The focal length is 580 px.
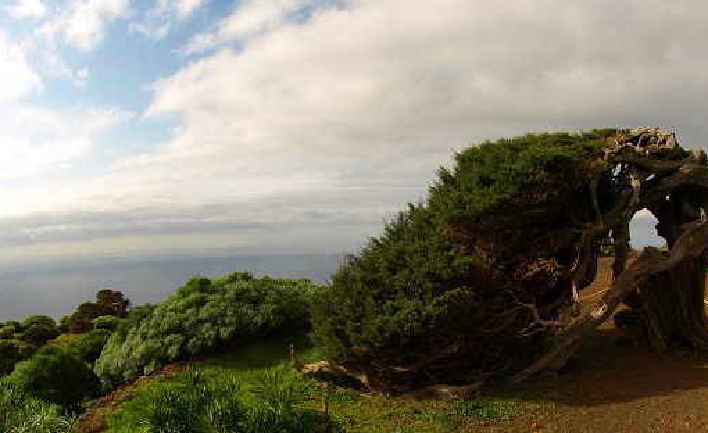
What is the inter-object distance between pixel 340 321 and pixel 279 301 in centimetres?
483

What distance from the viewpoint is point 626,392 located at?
38.4 ft

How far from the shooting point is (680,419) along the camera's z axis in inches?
401

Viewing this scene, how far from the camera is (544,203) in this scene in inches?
478

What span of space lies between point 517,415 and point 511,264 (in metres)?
3.27

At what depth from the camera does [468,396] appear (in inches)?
457

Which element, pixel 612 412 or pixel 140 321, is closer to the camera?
pixel 612 412

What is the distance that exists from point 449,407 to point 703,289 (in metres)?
7.66

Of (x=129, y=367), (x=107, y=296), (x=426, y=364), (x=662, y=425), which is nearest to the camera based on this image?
(x=662, y=425)

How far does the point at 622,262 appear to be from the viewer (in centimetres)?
1370

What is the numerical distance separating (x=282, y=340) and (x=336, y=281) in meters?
4.62

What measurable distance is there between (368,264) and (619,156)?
6143 mm

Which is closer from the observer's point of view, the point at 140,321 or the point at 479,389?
the point at 479,389

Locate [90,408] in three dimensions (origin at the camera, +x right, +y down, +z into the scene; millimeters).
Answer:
(-6079, 4448, 12800)

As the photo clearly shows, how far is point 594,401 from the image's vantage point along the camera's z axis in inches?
444

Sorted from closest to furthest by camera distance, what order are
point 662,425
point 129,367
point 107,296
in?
point 662,425 < point 129,367 < point 107,296

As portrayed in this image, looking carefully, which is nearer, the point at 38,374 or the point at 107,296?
the point at 38,374

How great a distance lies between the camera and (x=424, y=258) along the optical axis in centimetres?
1167

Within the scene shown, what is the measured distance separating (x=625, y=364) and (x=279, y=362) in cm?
814

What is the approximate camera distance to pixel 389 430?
393 inches

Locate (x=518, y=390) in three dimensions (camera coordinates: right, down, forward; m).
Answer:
(3.35, 3.57, 11.93)

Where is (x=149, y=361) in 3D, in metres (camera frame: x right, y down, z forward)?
(-5.65, 4.01, 15.42)

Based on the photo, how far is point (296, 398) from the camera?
690cm
